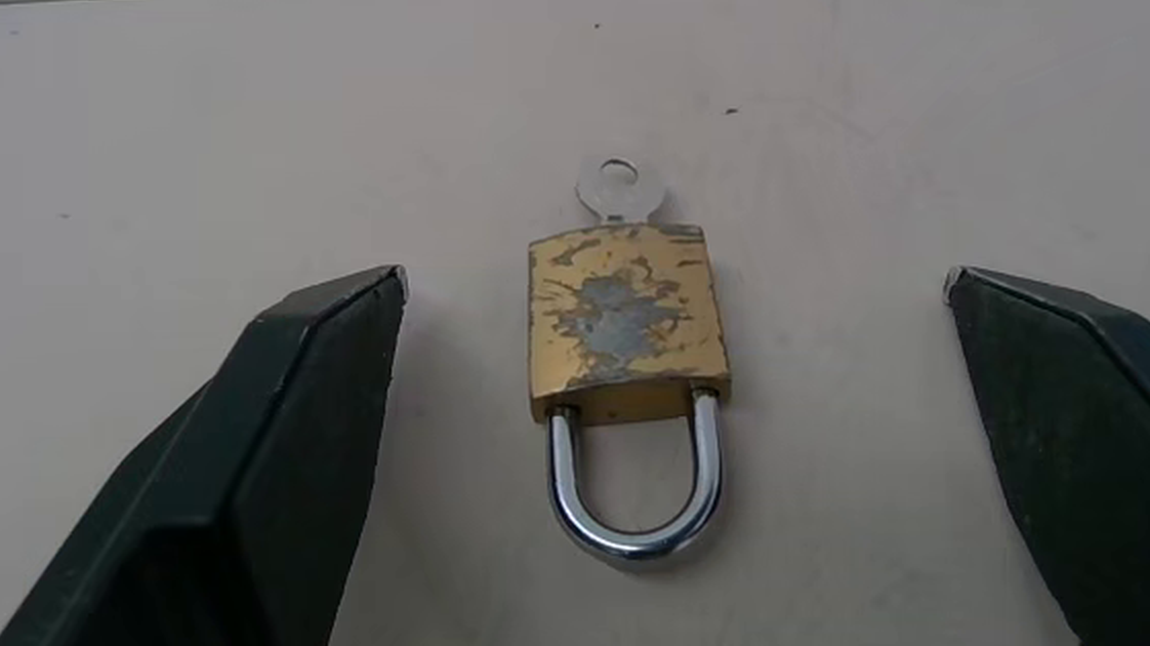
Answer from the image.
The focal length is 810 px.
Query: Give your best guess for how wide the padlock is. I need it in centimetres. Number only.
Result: 2.4
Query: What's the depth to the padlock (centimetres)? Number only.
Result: 9.8
